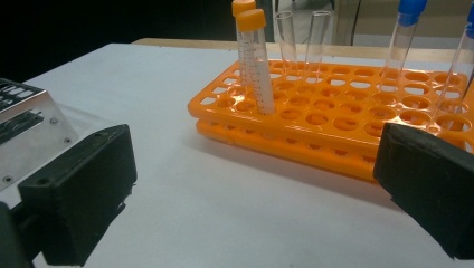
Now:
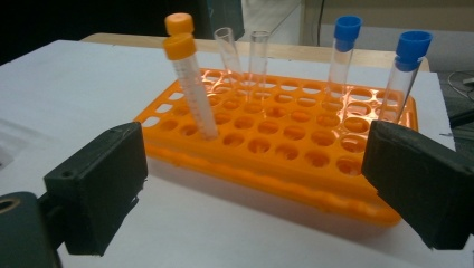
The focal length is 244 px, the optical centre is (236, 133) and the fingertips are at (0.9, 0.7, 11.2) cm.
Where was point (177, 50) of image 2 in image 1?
[247, 22]
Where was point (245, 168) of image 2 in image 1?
[301, 140]
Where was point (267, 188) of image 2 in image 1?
[323, 161]
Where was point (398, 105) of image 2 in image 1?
[462, 87]
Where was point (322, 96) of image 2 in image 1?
[377, 79]
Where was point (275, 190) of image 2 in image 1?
[331, 163]
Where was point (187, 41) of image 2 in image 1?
[257, 14]
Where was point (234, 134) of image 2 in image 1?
[290, 110]
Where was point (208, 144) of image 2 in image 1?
[265, 118]
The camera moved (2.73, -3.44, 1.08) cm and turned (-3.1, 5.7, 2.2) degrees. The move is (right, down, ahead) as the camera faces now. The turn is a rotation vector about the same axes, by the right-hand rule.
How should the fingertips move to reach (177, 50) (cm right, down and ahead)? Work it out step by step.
Match in image 1: (247, 22)
Lens distortion: small
With the camera's turn undone = (247, 22) rotated by (3.1, -5.7, -2.2) degrees = (218, 6)
Parallax in y = 6 - 50 = -44 px
Pixels from centre = 6 - 133 = -127 px
Depth = (focal length * move down - pixels from centre * move ahead) / parallax = (244 * (-3.44) - (-127) * 1.08) / (-44) = (-839.36 - (-137.16)) / (-44) = -702.2 / (-44) = 16.0 cm
Right of the camera = (x - centre x) * depth / focal length = (177 - 236) * 16.0 / 244 = -3.9 cm
Down from the camera = (y - centre y) * depth / focal length = (50 - 133) * 16.0 / 244 = -5.4 cm
From the fingertips = (right, down, depth) - fingertips = (-3.9, -5.4, 16.0) - (0.9, 0.7, 11.2) = (-4.8, -6.1, 4.8) cm
Between the fingers? no
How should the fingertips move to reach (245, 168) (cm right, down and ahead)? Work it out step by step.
Match in image 1: (301, 140)
Lens distortion: small
With the camera's turn undone = (301, 140) rotated by (3.1, -5.7, -2.2) degrees = (276, 125)
Parallax in y = 125 - 168 = -43 px
Pixels from centre = 125 - 133 = -8 px
Depth = (focal length * move down - pixels from centre * move ahead) / parallax = (244 * (-3.44) - (-8) * 1.08) / (-43) = (-839.36 - (-8.64)) / (-43) = -830.72 / (-43) = 19.3 cm
Right of the camera = (x - centre x) * depth / focal length = (245 - 236) * 19.3 / 244 = 0.7 cm
Down from the camera = (y - centre y) * depth / focal length = (168 - 133) * 19.3 / 244 = 2.8 cm
From the fingertips = (right, down, depth) - fingertips = (0.7, 2.8, 19.3) - (0.9, 0.7, 11.2) = (-0.2, 2.1, 8.1) cm
Between the fingers? no
